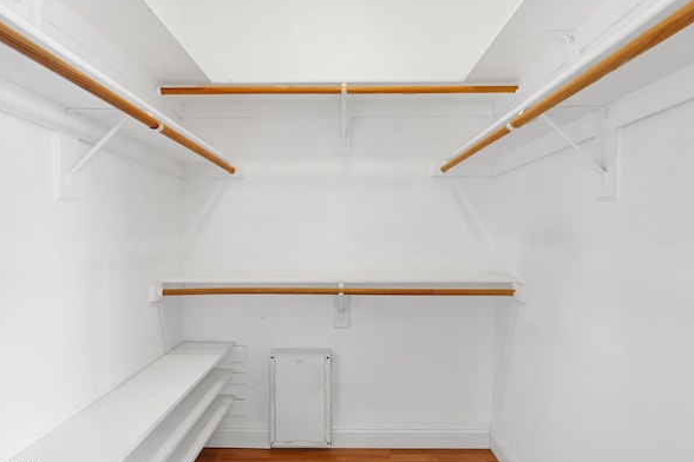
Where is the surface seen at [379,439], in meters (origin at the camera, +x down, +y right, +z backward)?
(1.15, 0.18, -2.13)

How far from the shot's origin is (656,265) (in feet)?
3.38

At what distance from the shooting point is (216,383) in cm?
194

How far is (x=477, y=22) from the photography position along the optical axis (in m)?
2.20

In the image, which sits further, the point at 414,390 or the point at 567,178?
the point at 414,390

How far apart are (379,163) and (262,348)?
1.22 metres

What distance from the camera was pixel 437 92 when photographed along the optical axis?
1804mm

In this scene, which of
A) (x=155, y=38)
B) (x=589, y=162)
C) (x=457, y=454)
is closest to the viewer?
(x=589, y=162)

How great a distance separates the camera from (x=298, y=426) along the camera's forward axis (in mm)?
2062

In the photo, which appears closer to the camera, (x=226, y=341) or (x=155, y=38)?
(x=155, y=38)

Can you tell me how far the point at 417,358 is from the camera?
216cm

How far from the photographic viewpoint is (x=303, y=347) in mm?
2161

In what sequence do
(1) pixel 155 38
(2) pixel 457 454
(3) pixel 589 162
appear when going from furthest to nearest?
(2) pixel 457 454 → (1) pixel 155 38 → (3) pixel 589 162

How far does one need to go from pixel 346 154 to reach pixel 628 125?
4.26ft

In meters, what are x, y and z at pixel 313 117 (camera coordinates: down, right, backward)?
(-0.63, -0.19, -2.15)

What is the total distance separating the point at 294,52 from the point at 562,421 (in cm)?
215

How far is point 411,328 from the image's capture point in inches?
85.2

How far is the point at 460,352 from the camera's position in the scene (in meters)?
2.17

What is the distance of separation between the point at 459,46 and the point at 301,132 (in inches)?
39.3

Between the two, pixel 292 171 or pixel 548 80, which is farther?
pixel 292 171

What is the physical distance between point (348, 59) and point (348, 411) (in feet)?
6.44

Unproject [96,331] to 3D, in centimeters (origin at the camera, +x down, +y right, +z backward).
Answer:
(35, -86, -131)

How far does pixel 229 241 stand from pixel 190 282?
1.43ft
